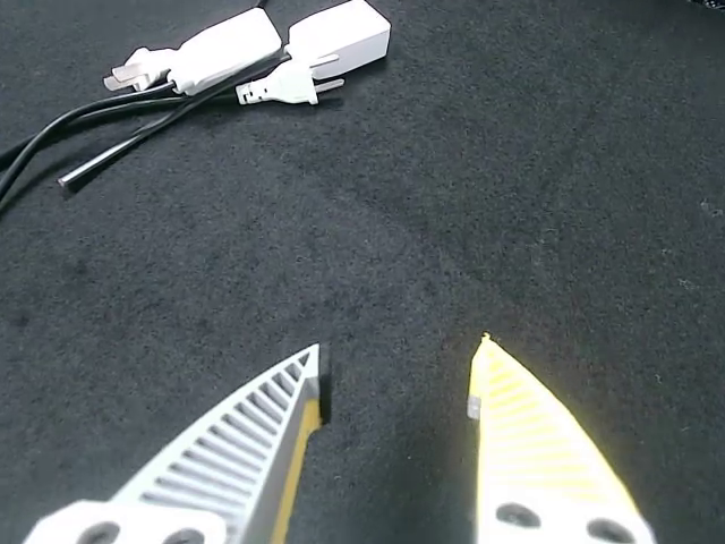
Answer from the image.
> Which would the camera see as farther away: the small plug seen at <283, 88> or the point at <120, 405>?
small plug seen at <283, 88>
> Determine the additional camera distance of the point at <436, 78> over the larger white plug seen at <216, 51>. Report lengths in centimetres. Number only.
4.1
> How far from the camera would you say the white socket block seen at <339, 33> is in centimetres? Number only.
25.8
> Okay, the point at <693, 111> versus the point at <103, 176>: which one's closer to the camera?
point at <103, 176>
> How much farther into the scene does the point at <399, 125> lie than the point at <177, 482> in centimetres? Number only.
17.3
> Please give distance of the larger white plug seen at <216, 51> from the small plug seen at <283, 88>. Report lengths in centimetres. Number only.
3.4
